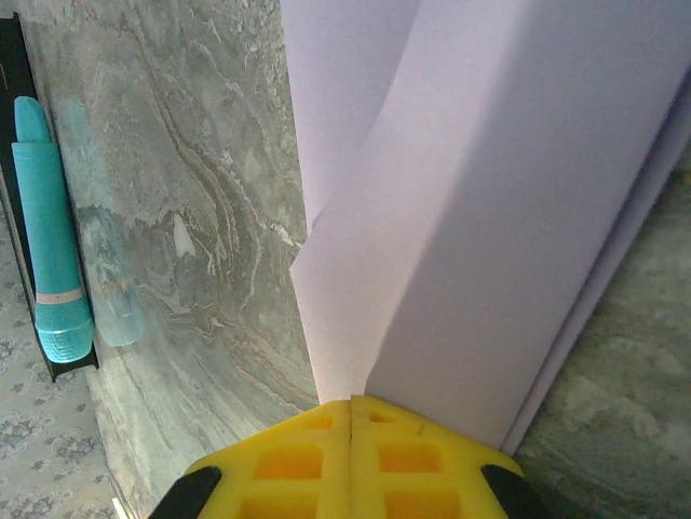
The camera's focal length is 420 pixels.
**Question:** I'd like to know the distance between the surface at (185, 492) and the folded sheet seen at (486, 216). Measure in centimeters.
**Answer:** 5.8

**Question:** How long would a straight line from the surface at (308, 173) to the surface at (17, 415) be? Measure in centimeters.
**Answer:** 70.1

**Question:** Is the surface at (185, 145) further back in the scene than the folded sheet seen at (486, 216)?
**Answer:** yep

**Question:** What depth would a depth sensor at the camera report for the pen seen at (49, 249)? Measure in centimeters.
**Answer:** 36.7

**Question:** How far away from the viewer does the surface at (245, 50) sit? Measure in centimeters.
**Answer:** 10.4

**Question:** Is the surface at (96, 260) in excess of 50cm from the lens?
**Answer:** nope

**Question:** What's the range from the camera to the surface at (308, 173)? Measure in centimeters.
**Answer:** 9.4

